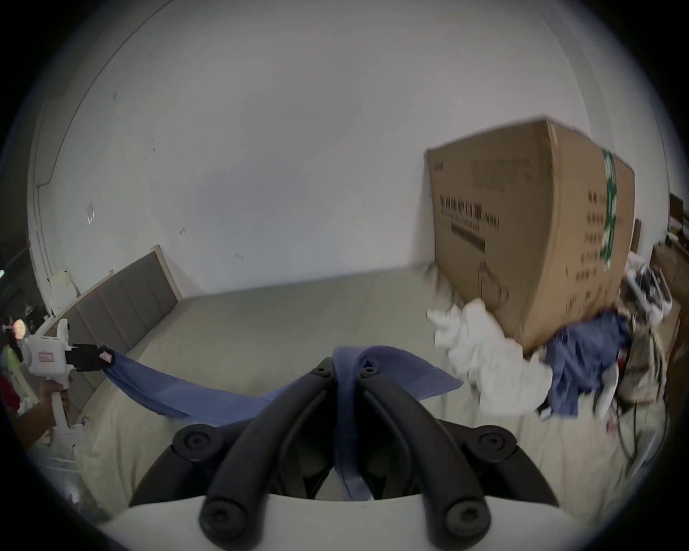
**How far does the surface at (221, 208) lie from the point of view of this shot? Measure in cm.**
79.1

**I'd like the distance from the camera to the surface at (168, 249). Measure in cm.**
89.4

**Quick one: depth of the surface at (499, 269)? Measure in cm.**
34.5

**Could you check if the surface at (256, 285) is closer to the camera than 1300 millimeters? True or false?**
True.

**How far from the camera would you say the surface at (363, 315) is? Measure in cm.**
55.7

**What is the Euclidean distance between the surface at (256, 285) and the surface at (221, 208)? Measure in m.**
0.413

